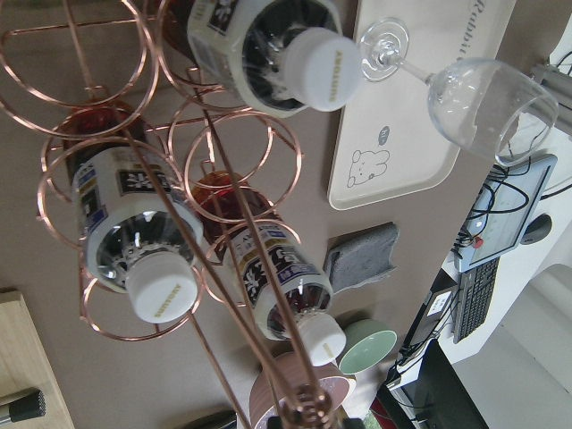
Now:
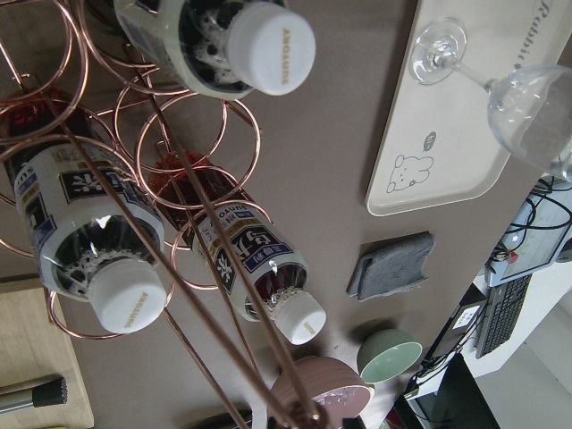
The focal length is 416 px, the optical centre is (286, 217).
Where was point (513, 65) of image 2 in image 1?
[455, 59]
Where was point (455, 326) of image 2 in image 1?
[429, 313]
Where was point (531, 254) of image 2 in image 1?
[496, 238]
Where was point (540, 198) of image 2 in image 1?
[498, 184]
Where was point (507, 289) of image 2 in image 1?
[476, 273]
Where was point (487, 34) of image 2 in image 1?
[428, 31]
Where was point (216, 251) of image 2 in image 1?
moved
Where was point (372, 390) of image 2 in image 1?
[352, 380]
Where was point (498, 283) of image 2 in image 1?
[467, 269]
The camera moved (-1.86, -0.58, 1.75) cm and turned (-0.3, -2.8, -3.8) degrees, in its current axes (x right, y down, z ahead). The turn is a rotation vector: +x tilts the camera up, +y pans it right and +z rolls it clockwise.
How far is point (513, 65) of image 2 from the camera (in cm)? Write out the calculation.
Match in image 1: (455, 59)
Lens distortion: small
With the camera's turn undone = (455, 59) rotated by (0.3, 2.8, 3.8) degrees = (490, 65)
Parallax in x = 490 - 513 = -23 px
Pixels from centre = 490 - 286 = 204 px
Depth = (focal length × move right - pixels from centre × move ahead) / parallax = (416 × (-1.86) - 204 × 1.75) / (-23) = (-773.76 - 357) / (-23) = -1130.76 / (-23) = 49.2 cm
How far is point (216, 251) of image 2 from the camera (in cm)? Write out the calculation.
Match in image 1: it moved, so can't triangulate
Depth ≈ 30.5 cm
